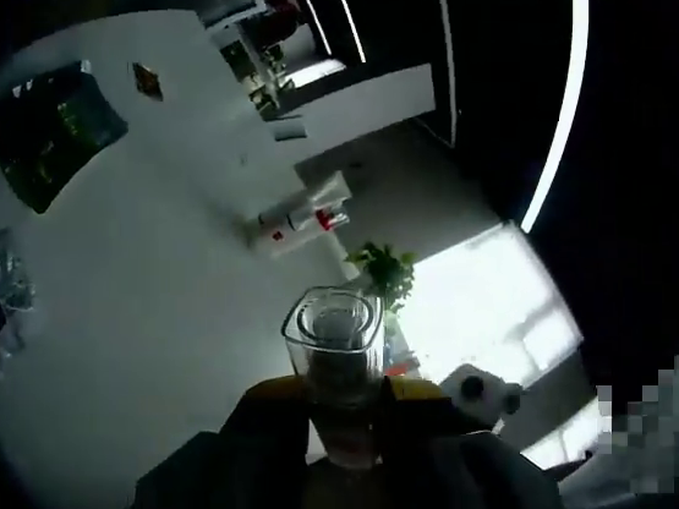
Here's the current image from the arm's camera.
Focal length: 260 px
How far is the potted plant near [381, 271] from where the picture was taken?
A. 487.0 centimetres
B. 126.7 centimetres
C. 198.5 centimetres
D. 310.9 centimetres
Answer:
B
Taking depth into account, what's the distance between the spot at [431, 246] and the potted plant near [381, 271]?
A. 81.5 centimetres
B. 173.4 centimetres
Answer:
B
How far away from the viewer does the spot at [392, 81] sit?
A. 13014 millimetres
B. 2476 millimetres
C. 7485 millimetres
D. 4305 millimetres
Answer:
B
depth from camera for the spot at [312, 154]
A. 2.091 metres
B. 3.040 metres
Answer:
B
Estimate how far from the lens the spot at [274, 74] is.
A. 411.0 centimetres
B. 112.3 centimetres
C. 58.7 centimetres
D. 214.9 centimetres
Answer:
A
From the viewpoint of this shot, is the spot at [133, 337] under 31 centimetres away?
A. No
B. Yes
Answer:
B
